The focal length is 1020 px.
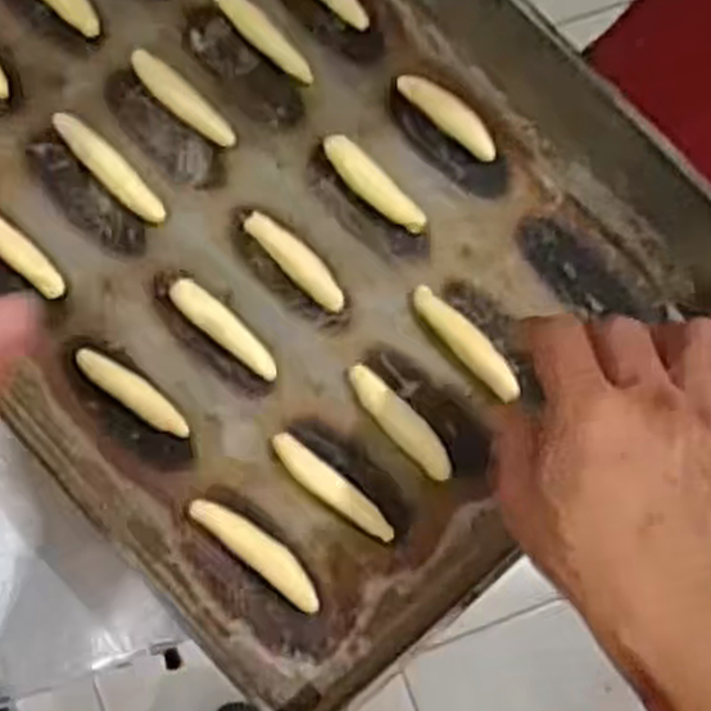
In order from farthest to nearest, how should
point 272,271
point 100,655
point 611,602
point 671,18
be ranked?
point 671,18 > point 272,271 > point 100,655 > point 611,602

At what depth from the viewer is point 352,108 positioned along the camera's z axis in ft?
2.024

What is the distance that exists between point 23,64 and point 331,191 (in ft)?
0.640

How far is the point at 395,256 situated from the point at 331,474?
136mm

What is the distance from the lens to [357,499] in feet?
1.825

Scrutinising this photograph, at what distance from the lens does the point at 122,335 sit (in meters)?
0.568

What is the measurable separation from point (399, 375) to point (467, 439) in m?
0.053

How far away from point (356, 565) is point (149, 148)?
0.272 metres

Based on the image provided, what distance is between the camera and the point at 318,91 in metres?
0.619

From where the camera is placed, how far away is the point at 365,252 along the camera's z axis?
60.3 cm

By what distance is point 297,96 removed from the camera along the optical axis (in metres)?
0.617

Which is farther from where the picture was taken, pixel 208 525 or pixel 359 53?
pixel 359 53

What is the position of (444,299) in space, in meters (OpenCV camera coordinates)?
(0.050, -0.031, 0.608)

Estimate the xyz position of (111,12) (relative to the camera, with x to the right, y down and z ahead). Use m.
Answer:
(-0.146, -0.201, 0.609)

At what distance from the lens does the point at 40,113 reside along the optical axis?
0.592 m

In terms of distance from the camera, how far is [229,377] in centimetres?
57.5

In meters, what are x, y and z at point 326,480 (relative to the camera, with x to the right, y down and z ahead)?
(-0.017, 0.070, 0.560)

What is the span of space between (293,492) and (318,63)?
10.04 inches

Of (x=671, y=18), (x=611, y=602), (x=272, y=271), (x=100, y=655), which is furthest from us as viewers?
(x=671, y=18)

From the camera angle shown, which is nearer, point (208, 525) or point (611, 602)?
point (611, 602)

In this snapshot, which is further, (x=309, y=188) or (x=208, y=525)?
(x=309, y=188)

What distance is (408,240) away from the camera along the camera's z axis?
2.001ft
